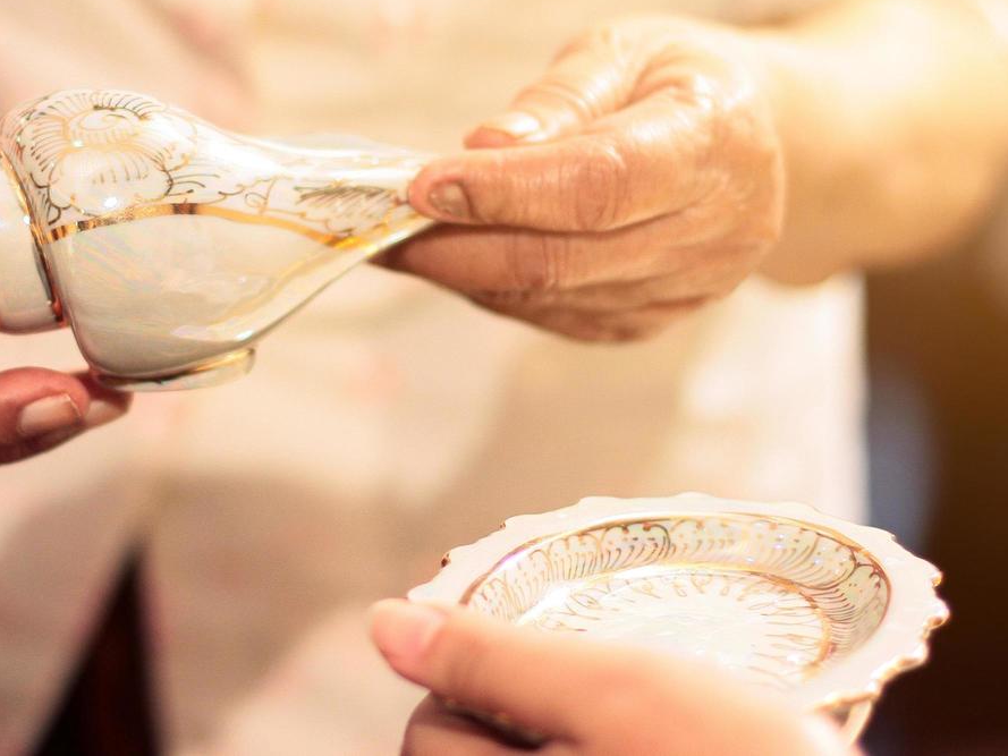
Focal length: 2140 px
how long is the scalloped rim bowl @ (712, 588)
Measured end to end, the scalloped rim bowl @ (712, 588) is approximately 12.5 cm.
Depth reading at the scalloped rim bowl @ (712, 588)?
The distance between the lens and the scalloped rim bowl @ (712, 588) is 54.4 cm.
